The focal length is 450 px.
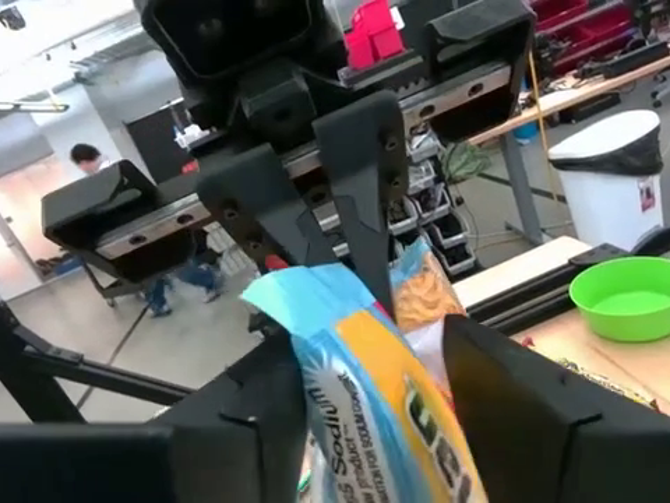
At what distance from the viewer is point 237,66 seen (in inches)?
6.07

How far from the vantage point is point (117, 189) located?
156 millimetres

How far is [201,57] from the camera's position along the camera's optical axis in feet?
0.48

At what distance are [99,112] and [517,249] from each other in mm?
4098

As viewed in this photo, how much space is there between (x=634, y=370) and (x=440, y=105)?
1.381 feet

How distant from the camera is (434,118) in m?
0.18

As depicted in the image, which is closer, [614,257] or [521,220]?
[614,257]

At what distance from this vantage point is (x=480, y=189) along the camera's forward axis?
3.70 m

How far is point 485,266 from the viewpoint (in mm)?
2518

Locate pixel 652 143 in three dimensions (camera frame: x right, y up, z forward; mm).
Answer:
(1282, 437, 1810)

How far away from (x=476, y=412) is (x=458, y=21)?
13.1cm

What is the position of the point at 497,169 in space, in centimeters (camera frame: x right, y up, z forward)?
(136.9, 68.8, 380.1)

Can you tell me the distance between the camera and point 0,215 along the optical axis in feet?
14.47

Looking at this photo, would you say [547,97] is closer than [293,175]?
No

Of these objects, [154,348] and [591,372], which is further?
[154,348]

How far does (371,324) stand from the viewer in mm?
103

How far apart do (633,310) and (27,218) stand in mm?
5303

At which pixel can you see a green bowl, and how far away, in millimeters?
(631, 292), 534 millimeters
